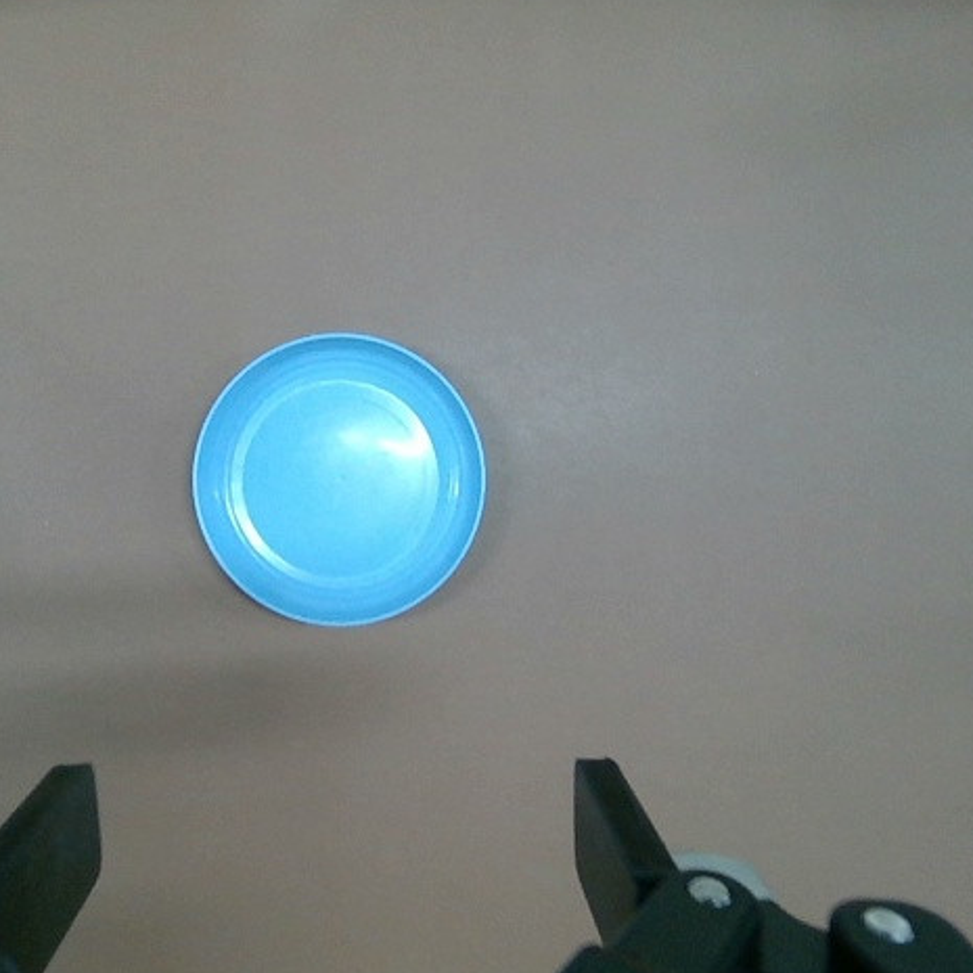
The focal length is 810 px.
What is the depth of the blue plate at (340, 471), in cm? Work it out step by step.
Actual span ≈ 19.8 cm
Edge pixels: (193, 480), (484, 480)
Span in pixels = 484 − 193 = 291 px
Depth = focal length × actual span / span in pixels = 810 × 19.8 / 291 = 55.1 cm
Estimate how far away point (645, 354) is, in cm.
57.2
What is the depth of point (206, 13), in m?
0.564
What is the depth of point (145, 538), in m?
0.570
